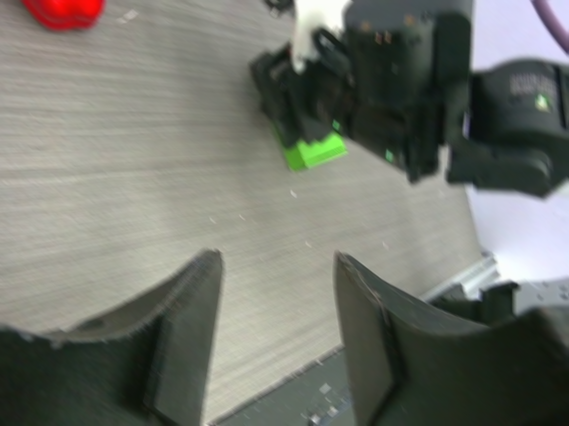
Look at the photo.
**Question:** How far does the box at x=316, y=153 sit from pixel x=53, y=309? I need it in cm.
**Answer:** about 28.9 cm

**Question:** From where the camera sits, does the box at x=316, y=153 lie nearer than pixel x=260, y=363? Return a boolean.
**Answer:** false

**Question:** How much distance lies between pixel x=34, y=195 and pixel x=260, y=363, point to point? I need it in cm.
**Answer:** about 24.2 cm

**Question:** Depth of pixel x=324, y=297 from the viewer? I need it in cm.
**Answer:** about 41.4 cm

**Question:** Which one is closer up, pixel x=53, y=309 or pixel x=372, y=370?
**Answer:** pixel x=372, y=370

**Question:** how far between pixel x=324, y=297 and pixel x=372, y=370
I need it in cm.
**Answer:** about 33.4 cm

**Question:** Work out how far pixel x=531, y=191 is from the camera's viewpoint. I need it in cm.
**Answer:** about 21.4 cm

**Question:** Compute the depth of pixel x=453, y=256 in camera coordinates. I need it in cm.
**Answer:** about 65.3 cm

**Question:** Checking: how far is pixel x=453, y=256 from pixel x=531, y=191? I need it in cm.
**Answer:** about 47.8 cm

